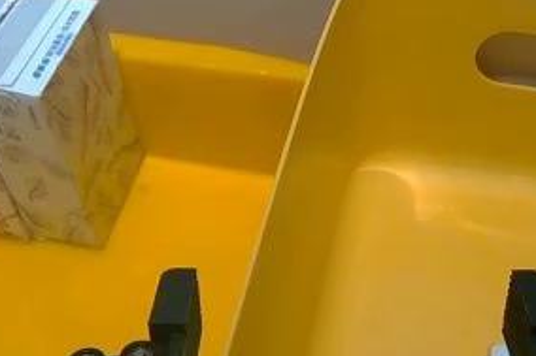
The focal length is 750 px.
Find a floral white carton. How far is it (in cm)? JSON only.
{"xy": [44, 93], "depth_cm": 27.4}
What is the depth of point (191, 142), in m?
0.37
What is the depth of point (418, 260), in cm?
34.8
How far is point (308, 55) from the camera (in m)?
0.37
